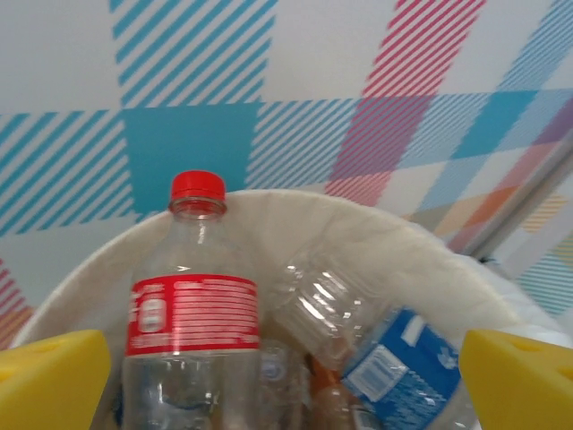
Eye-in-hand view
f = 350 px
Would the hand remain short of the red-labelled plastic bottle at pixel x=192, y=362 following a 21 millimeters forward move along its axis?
Yep.
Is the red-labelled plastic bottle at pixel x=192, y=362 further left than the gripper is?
Yep.
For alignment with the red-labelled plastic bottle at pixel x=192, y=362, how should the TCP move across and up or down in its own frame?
Left: 41 millimeters; down: 56 millimeters.
